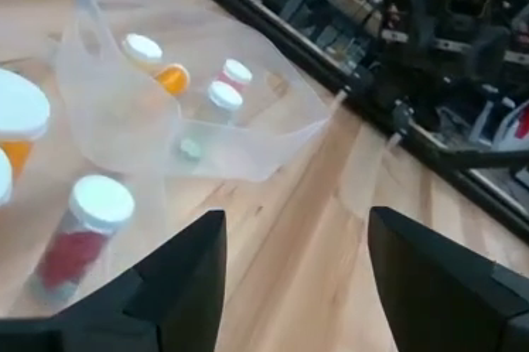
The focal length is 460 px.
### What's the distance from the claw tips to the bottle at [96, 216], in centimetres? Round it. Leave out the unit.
11

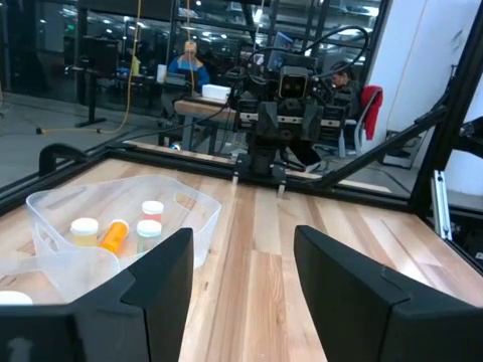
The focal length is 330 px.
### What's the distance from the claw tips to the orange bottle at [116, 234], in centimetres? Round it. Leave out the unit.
34

